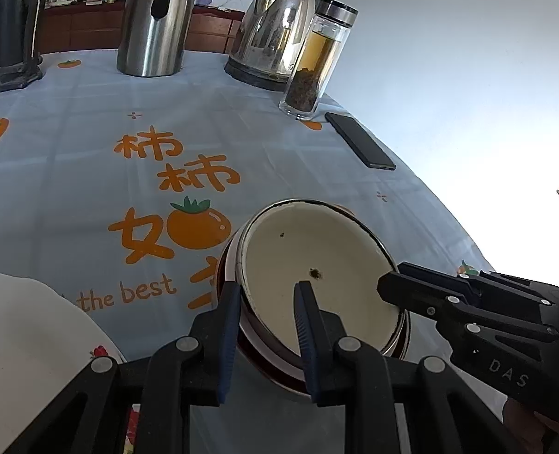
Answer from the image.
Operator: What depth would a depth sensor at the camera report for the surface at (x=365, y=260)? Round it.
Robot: ~0.19 m
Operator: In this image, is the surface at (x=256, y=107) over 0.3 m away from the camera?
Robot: yes
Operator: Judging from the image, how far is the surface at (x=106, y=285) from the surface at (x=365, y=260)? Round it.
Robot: ~0.18 m
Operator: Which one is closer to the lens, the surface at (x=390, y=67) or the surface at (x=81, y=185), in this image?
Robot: the surface at (x=81, y=185)
